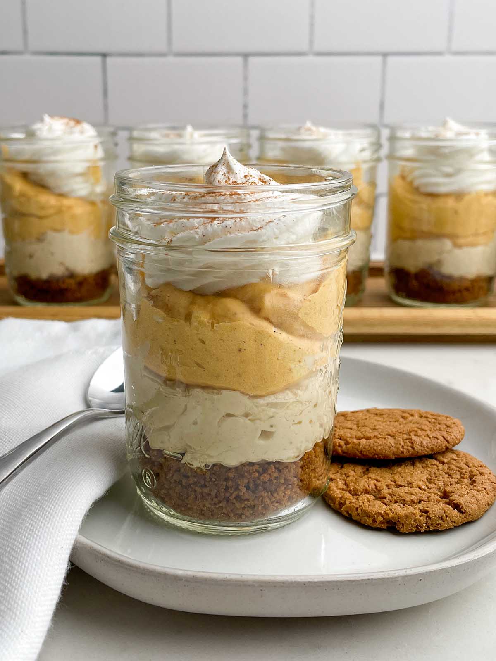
depth of the gingerbread cookie crumb base at pixel x=234, y=486
A. 0.65 m
B. 0.36 m
Answer: B
Is the round brown cookie at pixel x=393, y=433 nearer the camera than the mason jar rim at pixel x=277, y=249 is?
A. No
B. Yes
Answer: A
How far away from the viewer does the whipped cream topping at pixel x=231, y=231 sit?
A. 0.34 m
B. 0.66 m
C. 1.30 m
Answer: A
